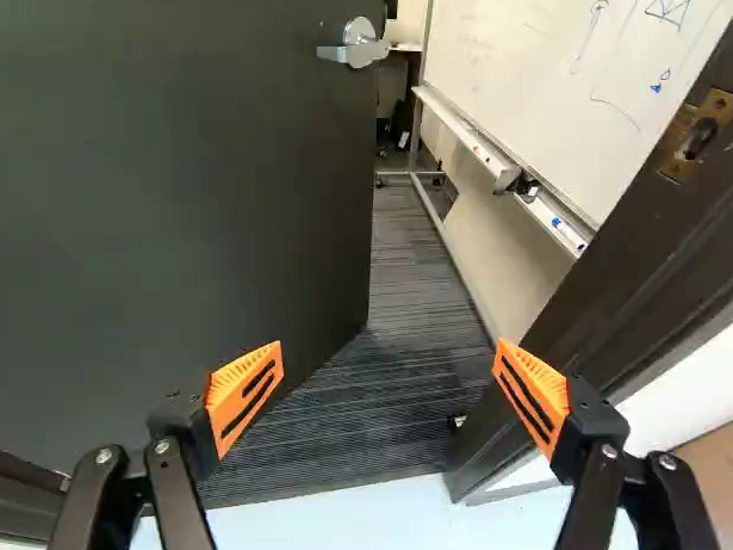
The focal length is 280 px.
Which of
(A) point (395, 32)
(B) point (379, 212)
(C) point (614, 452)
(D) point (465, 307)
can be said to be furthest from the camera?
(A) point (395, 32)

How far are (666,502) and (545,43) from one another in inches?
42.83

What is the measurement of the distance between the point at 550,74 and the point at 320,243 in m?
0.801

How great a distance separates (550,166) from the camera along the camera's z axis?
0.795 m

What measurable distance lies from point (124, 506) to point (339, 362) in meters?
1.094

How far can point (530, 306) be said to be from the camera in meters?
1.048

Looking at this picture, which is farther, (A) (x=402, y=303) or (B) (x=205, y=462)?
(A) (x=402, y=303)

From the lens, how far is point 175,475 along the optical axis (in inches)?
3.76

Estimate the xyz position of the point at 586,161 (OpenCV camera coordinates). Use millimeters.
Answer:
(545, -281, 675)

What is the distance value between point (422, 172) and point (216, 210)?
192.8cm

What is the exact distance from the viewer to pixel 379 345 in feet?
4.015

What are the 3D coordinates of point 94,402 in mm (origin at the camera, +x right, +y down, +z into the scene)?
(-548, 257, 579)

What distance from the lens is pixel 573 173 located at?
71.4 centimetres

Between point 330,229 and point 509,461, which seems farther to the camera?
point 330,229

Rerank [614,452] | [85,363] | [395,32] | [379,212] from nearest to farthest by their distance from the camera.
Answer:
[614,452] < [85,363] < [379,212] < [395,32]

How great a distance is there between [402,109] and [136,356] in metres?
3.129

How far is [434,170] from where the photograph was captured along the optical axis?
242.9cm

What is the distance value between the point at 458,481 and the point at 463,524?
139 millimetres

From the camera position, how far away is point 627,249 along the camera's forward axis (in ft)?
0.958

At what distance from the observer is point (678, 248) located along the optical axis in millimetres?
241

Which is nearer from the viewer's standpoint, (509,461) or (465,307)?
(509,461)

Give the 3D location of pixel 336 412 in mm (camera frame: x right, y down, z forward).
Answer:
(-108, 499, 1023)

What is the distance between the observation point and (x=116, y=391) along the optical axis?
60.2cm
